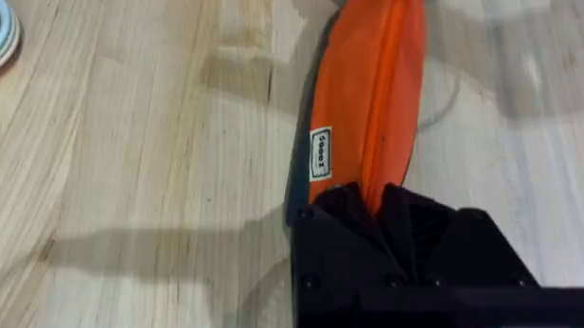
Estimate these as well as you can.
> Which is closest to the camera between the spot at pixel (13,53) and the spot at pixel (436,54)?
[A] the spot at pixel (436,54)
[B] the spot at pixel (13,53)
B
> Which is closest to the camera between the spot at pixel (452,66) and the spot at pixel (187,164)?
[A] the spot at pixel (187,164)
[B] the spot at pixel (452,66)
A
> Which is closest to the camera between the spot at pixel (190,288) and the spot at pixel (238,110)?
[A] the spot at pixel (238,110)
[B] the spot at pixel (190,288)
B
